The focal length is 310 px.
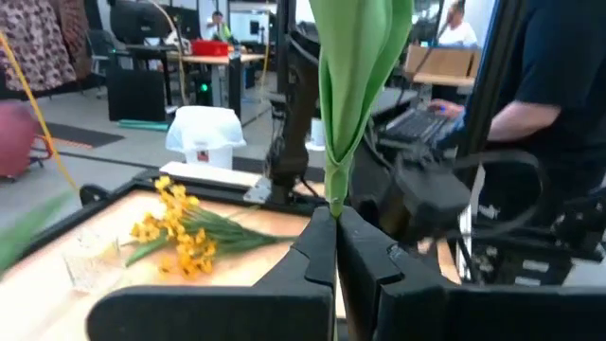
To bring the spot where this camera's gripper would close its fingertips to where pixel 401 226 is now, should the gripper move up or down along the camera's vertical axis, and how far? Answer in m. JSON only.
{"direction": "down", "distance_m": 0.030}

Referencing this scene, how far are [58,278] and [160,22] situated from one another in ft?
14.121

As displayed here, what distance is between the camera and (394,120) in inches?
45.31

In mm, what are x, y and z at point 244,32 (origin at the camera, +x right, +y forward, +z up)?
(-942, 4733, 2182)

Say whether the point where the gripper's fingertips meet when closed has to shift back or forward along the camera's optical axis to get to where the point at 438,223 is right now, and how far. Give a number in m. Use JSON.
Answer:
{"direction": "forward", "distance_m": 0.151}

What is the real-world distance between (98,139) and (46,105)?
2.107 m

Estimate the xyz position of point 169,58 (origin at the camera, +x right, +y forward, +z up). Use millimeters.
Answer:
(-1829, 4082, 1543)

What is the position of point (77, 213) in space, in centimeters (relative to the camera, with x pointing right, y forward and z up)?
(-46.6, 62.0, -8.2)

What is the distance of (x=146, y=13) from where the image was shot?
382.5cm

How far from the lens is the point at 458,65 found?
2230mm

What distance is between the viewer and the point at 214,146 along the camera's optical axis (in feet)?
7.866

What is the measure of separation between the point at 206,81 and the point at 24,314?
4.476 meters

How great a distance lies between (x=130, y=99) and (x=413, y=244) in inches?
173.78

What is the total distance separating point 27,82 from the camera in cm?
461.2

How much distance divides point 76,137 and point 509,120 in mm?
4124

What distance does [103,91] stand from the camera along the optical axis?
531.2 cm

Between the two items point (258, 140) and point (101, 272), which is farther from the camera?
point (258, 140)

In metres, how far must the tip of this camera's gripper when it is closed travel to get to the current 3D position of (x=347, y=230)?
0.023

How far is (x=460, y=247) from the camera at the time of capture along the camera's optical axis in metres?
0.565

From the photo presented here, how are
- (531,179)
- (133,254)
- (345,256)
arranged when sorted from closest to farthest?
1. (345,256)
2. (133,254)
3. (531,179)

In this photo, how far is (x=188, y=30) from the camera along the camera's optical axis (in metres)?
4.471

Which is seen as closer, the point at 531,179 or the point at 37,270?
the point at 37,270

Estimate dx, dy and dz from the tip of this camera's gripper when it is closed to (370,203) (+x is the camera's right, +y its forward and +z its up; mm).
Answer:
(59, 216, -12)

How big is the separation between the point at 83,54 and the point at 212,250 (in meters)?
6.276

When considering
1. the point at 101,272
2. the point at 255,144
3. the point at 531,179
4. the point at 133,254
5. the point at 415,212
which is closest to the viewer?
the point at 415,212

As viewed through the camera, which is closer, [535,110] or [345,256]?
[345,256]

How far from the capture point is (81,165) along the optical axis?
2.812 m
